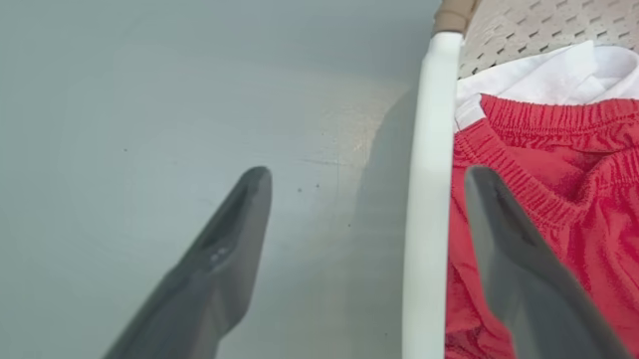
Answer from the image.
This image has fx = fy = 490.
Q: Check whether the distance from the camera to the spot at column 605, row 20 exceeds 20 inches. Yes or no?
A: no
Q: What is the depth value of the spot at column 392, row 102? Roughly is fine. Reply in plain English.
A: Around 11 inches.
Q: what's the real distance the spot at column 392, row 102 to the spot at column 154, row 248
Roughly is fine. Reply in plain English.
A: Roughly 6 inches.
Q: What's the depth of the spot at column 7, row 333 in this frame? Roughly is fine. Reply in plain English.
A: Estimated at 11 inches.
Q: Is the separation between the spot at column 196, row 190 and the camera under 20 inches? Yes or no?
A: yes
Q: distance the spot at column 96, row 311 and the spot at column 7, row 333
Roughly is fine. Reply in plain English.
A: Roughly 2 inches.
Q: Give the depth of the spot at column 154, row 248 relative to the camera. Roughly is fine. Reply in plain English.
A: I'd estimate 11 inches.
